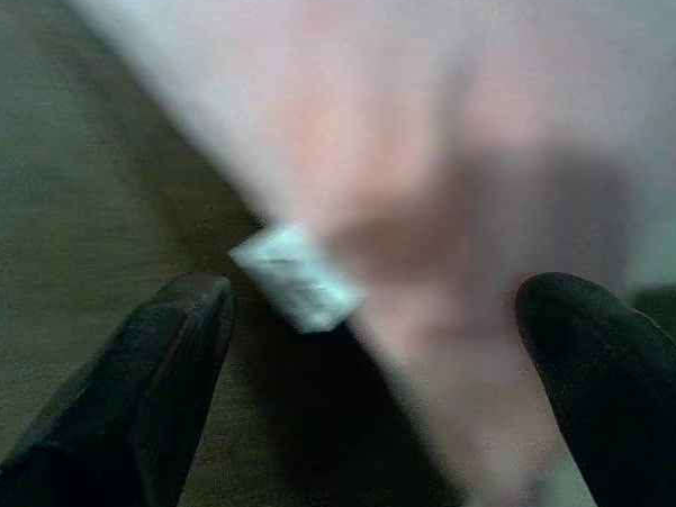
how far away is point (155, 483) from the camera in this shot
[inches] Maybe 2.6 in.
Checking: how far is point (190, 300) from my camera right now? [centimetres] Its depth is about 8.1 cm.
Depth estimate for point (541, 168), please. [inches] Somewhere near 4.7 in.
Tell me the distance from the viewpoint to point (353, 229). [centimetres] Roughly 12.2 cm from the viewpoint.
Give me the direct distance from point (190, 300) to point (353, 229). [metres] About 0.053 m.
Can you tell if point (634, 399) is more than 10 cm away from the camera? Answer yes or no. no
